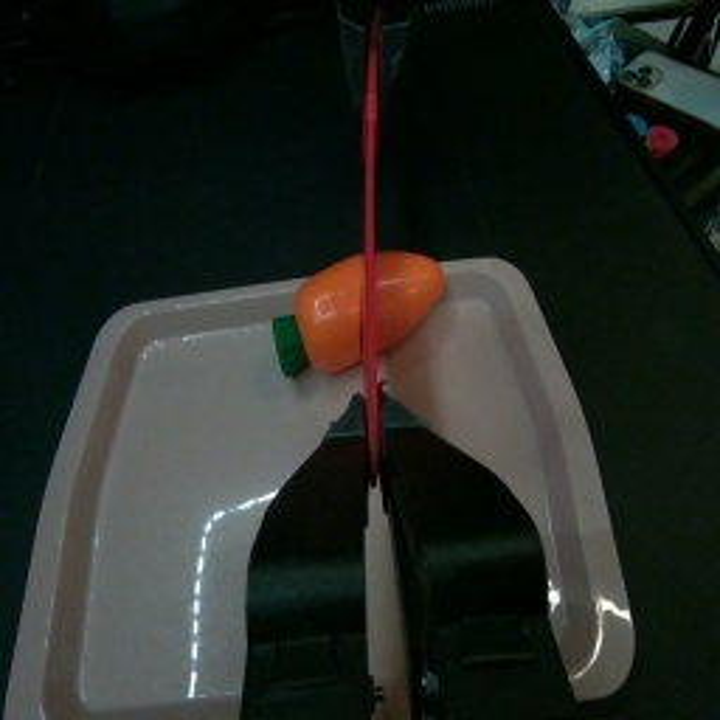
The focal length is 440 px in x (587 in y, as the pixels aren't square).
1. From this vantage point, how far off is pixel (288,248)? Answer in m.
about 0.26 m
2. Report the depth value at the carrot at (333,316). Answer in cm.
about 20 cm
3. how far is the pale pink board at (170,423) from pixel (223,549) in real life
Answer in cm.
about 6 cm
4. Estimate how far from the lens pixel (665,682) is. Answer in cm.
about 16 cm
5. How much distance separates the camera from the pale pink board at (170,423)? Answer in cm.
about 21 cm
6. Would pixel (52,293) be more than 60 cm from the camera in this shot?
no
